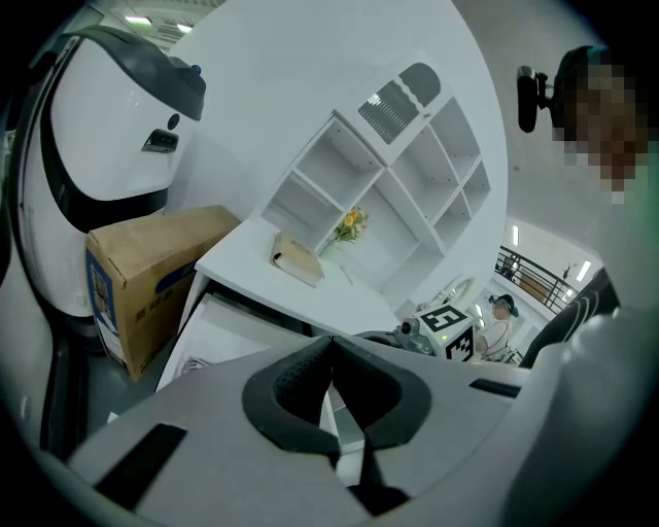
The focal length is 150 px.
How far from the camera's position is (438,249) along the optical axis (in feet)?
3.030

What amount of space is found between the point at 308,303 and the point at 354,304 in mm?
295

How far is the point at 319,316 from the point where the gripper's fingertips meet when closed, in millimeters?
284

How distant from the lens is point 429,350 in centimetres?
17.0

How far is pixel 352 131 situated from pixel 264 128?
460 mm

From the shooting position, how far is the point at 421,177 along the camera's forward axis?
35.05 inches

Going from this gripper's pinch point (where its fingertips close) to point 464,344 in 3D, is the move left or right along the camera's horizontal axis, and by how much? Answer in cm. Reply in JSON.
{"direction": "right", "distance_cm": 16.4}

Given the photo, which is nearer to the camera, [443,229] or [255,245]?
[255,245]

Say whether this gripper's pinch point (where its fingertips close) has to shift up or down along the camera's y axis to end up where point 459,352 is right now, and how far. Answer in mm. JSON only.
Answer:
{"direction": "down", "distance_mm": 61}

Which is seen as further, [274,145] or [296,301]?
[274,145]

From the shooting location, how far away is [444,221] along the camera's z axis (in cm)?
100.9

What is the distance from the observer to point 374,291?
44.26 inches

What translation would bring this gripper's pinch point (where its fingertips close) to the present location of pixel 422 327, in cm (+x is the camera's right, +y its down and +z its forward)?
(12.3, 4.0, 8.3)

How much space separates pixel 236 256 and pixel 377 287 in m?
1.098

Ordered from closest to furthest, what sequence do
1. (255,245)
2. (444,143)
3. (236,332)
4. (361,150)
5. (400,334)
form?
1. (400,334)
2. (236,332)
3. (255,245)
4. (361,150)
5. (444,143)

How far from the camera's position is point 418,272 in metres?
1.036

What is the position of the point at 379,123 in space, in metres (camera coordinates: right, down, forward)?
(0.198, -0.564, 0.488)

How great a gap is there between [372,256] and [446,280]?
41.94 inches

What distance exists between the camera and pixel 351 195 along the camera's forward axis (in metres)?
0.686

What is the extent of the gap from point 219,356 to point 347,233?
736 mm

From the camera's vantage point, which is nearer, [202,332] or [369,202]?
[202,332]

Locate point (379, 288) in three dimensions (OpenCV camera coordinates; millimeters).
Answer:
(403, 216, 1235)

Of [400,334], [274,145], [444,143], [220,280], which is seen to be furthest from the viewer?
[444,143]

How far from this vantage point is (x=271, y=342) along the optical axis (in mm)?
410

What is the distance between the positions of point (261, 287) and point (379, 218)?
0.874 meters

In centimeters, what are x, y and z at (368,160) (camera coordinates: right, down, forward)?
(16.6, -45.3, 60.5)

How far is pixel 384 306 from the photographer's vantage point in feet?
3.257
